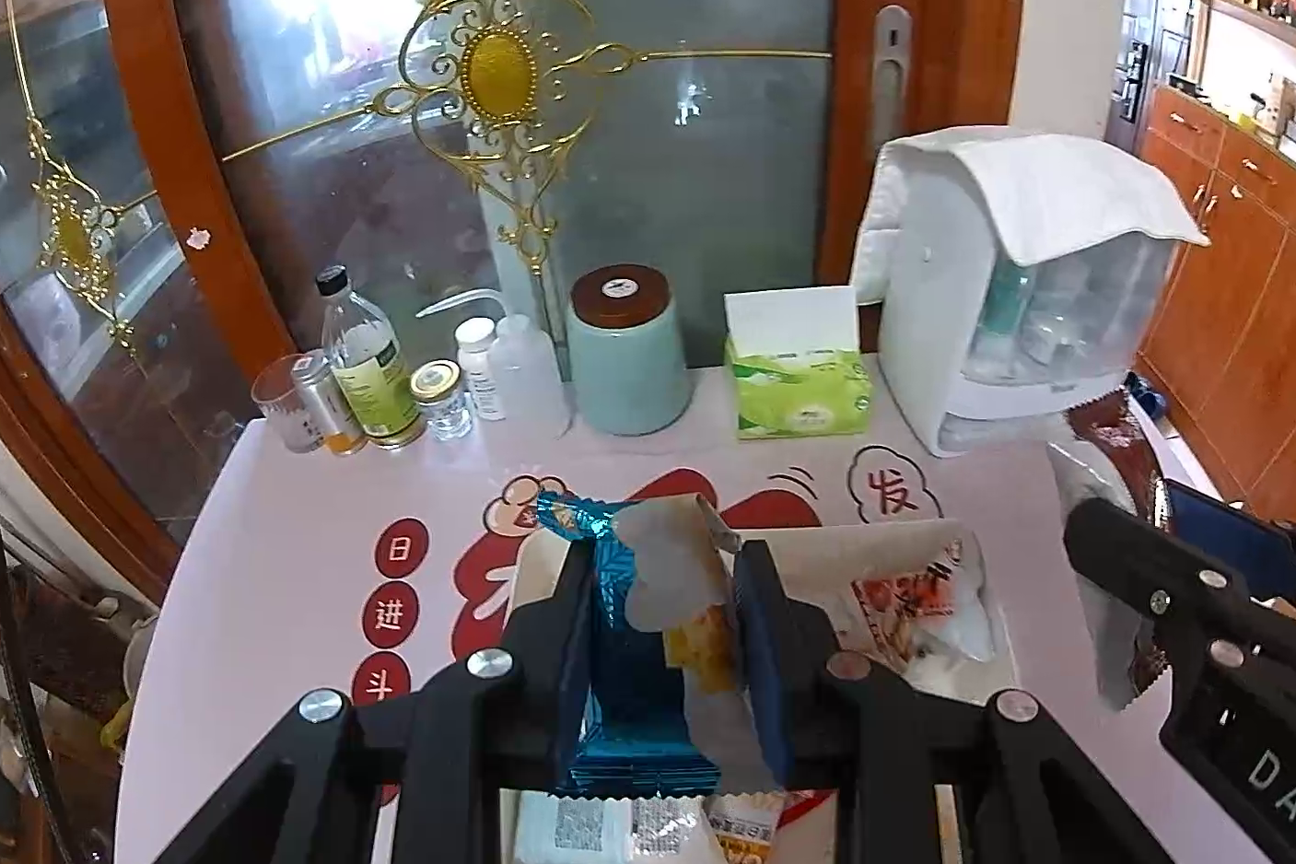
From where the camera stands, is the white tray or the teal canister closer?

The white tray.

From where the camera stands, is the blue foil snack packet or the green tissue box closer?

The blue foil snack packet.

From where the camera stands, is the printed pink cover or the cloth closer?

The cloth.

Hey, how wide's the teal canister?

About 10.2 cm.

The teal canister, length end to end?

About 16.1 cm.

